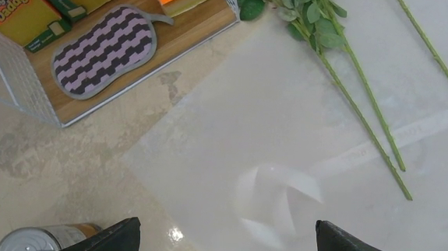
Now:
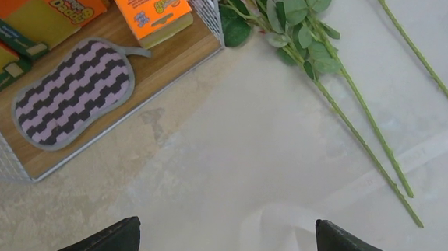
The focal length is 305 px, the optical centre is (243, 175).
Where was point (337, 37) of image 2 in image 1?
[344, 16]
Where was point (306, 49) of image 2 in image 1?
[313, 24]
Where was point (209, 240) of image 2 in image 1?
[208, 192]
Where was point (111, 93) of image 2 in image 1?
[134, 53]
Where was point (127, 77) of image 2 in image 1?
[150, 40]
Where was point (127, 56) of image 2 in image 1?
[152, 22]
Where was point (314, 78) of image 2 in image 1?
[317, 50]
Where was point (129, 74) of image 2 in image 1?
[152, 38]
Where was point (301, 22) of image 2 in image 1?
[311, 0]
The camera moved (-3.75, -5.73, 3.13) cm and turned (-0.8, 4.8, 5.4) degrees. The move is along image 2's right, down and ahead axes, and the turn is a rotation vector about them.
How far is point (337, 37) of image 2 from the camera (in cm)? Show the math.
In image 1: (344, 16)
Lens distortion: small
Corrected for the turn = (344, 16) rotated by (0.8, -4.8, -5.4) degrees = (302, 7)
Disparity in x = 302 - 337 = -35 px
Pixels from centre = 302 - 243 = 59 px
Depth = (focal length * move right - pixels from centre * move ahead) / disparity = (305 * (-3.75) - 59 * 3.13) / (-35) = (-1143.75 - 184.67) / (-35) = -1328.42 / (-35) = 38.0 cm
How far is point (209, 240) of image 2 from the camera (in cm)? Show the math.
In image 1: (208, 192)
Lens distortion: small
Corrected for the turn = (208, 192) rotated by (0.8, -4.8, -5.4) degrees = (183, 192)
Disparity in y = 192 - 240 = -48 px
Pixels from centre = 192 - 175 = 17 px
Depth = (focal length * move down - pixels from centre * move ahead) / disparity = (305 * (-5.73) - 17 * 3.13) / (-48) = (-1747.65 - 53.21) / (-48) = -1800.86 / (-48) = 37.5 cm
